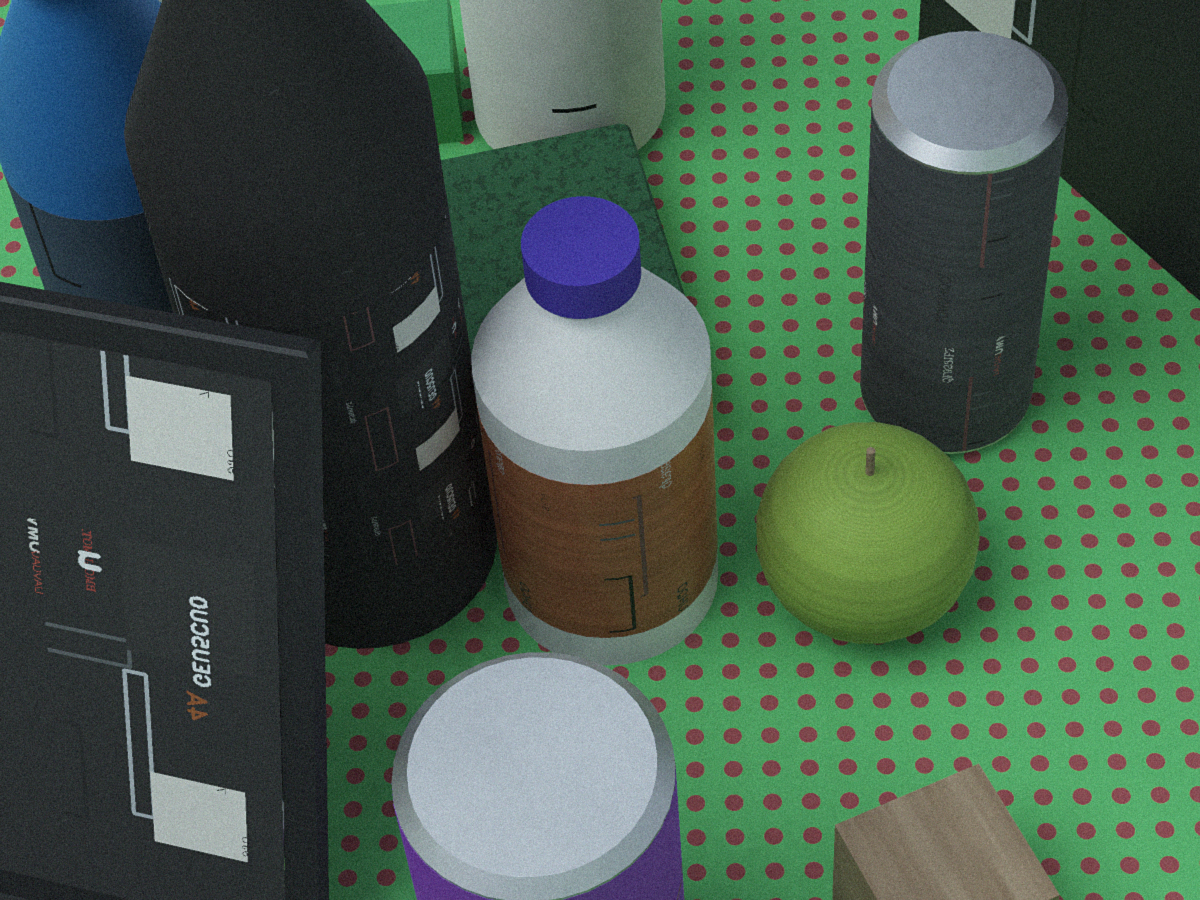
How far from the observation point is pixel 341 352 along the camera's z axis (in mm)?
654

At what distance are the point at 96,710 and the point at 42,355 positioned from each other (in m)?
0.104

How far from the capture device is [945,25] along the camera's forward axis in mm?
872

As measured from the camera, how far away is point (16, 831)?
69.3 cm

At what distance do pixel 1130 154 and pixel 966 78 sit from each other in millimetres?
131

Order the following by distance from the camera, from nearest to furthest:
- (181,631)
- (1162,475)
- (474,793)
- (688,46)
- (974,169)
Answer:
(474,793)
(181,631)
(974,169)
(1162,475)
(688,46)

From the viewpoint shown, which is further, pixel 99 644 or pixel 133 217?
pixel 133 217

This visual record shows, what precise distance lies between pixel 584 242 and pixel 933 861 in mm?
182

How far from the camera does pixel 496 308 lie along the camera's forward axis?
691 mm

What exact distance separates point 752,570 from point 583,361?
13.4cm

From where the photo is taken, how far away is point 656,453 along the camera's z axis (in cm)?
68.0

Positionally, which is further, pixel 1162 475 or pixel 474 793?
pixel 1162 475

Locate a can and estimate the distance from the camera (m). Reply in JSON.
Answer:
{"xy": [959, 235], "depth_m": 0.708}

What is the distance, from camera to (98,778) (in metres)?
0.675

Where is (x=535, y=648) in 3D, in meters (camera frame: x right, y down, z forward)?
(-0.019, 0.058, 0.760)

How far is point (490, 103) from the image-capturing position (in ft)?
2.797

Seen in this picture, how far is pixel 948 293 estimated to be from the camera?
2.390ft

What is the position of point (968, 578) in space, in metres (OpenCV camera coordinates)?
(0.105, 0.036, 0.734)
